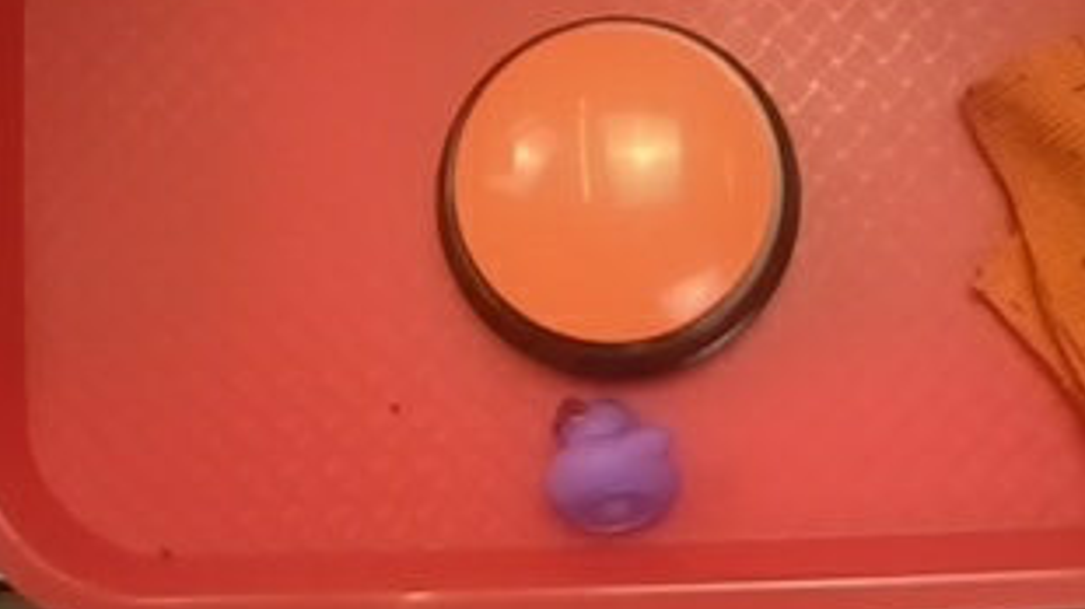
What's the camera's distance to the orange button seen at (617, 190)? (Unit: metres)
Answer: 0.257 metres.
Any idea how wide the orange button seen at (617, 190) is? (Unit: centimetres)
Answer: That'd be about 8.0 centimetres.
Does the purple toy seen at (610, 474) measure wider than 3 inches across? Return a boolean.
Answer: False
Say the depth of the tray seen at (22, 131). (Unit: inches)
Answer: Depth: 11.1 inches.
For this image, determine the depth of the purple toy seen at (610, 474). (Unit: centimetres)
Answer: 26.4 centimetres, roughly.
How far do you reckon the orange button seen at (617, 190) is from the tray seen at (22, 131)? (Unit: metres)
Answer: Roughly 0.155 metres.
